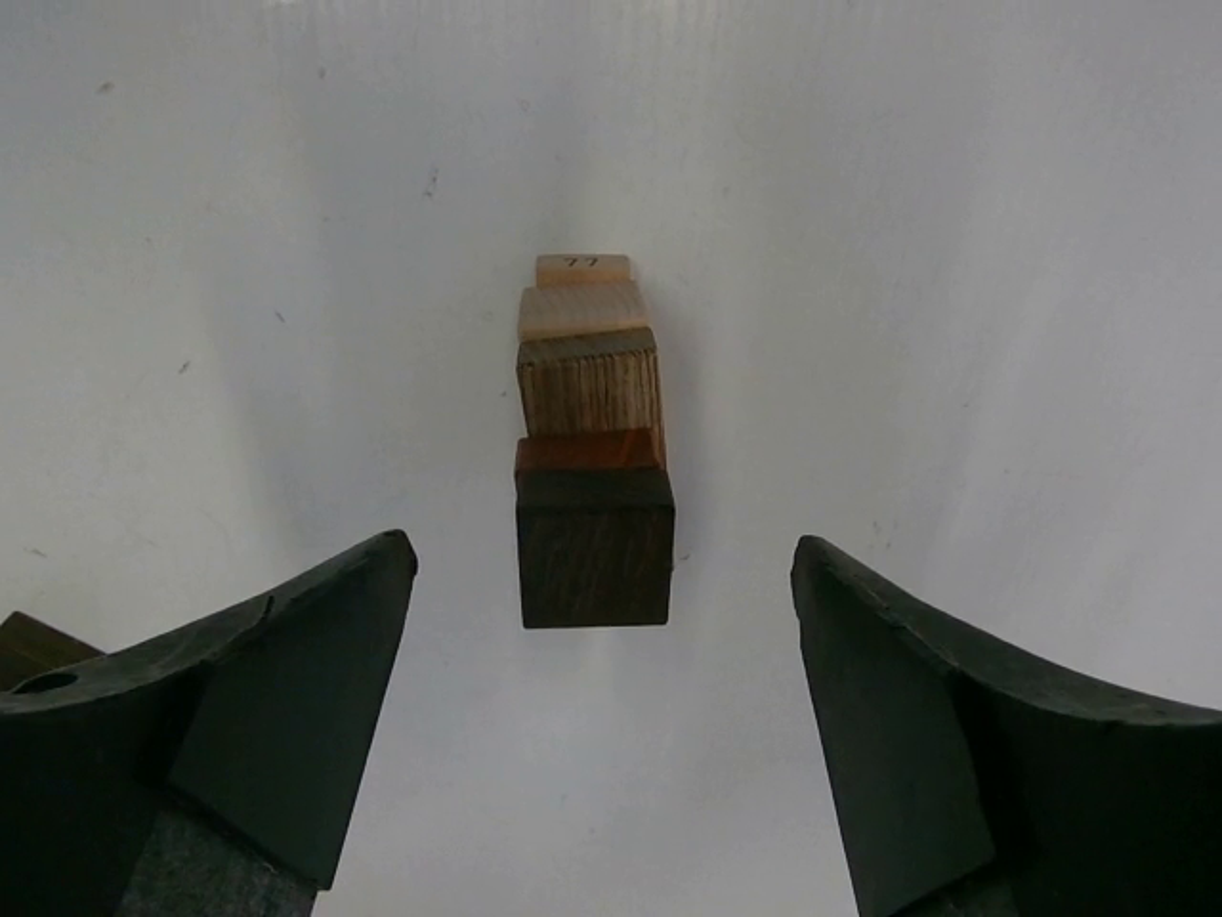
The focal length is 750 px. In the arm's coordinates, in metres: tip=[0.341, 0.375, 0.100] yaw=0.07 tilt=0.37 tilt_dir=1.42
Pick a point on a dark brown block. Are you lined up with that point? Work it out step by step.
Dark brown block: pixel (596, 543)
Where the gripper would land: (599, 547)
Error right in the image ≈ -0.001 m
Error up in the image ≈ 0.004 m
Image right, in the arm's axes = (cos(yaw), sin(yaw)) = (cos(0.07), sin(0.07)) = (0.998, 0.070)
Image up, in the arm's axes = (-sin(yaw), cos(yaw)) = (-0.070, 0.998)
Move = error right × image right + error up × image up = -0.001 × (0.998, 0.070) + 0.004 × (-0.070, 0.998) = (-0.001, 0.004) m
Goal = tip + move = (0.341, 0.375) + (-0.001, 0.004) = (0.340, 0.379) m
Length of the move = √((-0.001)² + 0.004²) = 0.004 m
Lined up (within 0.02 m)? 0.004 < 0.02, so yes
